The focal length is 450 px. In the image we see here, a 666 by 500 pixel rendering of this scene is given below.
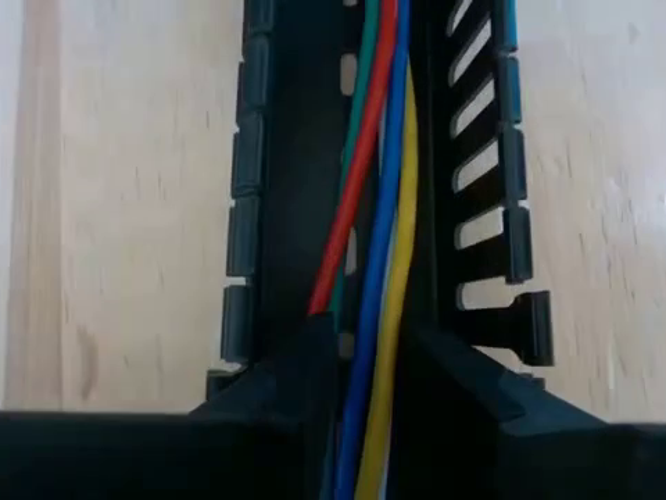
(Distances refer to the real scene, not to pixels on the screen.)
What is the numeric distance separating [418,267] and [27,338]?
98 millimetres

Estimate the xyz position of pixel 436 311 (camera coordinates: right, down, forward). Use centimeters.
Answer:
(2.6, 1.6, 11.4)

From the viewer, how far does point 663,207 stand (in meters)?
0.126

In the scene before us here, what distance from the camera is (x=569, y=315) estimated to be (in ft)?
0.388

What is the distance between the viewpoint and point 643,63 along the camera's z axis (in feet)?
0.432

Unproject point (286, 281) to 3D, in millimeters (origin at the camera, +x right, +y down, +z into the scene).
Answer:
(-12, 8, 112)

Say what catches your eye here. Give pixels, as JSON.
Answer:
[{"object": "cables", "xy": [390, 182]}]

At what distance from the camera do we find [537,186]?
0.404ft

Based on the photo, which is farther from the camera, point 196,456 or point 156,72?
point 156,72

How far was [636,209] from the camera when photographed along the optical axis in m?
0.125

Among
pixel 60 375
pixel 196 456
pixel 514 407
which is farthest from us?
pixel 60 375

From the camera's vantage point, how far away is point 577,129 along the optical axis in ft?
0.416

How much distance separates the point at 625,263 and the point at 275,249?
0.094 meters

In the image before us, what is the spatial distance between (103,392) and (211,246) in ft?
0.142

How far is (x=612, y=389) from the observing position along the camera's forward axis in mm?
117

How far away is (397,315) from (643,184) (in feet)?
0.267

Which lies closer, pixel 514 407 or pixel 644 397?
pixel 514 407

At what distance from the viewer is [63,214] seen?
11.1cm
